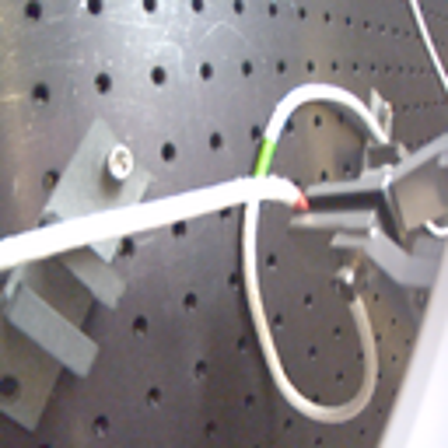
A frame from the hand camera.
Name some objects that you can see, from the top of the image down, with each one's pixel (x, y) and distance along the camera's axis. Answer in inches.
1. white cable: [337, 96], 8.1 in
2. gray metal bracket: [379, 106], 9.6 in
3. gray metal bracket: [376, 155], 8.9 in
4. silver screw: [120, 159], 5.1 in
5. gray metal bracket: [47, 306], 3.8 in
6. white cable: [327, 414], 6.6 in

